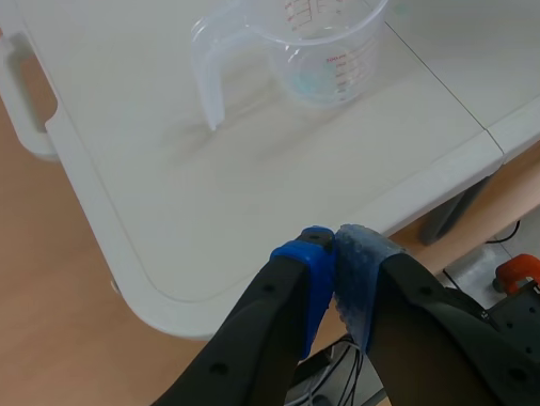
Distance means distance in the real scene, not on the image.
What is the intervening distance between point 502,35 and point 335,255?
0.955 feet

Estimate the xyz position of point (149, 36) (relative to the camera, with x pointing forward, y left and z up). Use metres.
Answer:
(0.375, 0.102, 0.142)

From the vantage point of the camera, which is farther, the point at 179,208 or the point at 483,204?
the point at 483,204

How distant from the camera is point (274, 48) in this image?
25.7 centimetres

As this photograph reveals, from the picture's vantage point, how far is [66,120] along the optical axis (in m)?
0.352

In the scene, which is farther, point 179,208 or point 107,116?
point 107,116

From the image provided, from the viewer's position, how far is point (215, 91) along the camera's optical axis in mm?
295

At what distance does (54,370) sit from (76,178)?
1.032ft

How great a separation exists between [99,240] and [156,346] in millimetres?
253

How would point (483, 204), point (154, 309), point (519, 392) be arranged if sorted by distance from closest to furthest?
point (519, 392)
point (154, 309)
point (483, 204)

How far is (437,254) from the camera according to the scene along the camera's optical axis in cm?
48.4

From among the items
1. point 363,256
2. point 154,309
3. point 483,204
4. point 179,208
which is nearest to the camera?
point 363,256

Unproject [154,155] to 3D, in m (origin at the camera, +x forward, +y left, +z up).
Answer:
(0.329, 0.088, 0.036)

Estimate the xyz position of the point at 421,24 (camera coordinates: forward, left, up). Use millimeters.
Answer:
(332, -119, 141)

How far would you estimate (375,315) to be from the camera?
10.0 centimetres

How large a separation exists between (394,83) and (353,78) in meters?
0.041

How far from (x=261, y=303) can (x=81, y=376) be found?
1.705ft

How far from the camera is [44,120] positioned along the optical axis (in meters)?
0.377

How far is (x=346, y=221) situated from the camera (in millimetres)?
284

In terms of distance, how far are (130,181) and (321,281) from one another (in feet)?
0.803

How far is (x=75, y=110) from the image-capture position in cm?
35.6

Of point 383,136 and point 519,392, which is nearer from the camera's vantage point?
point 519,392

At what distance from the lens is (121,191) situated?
32.1 cm
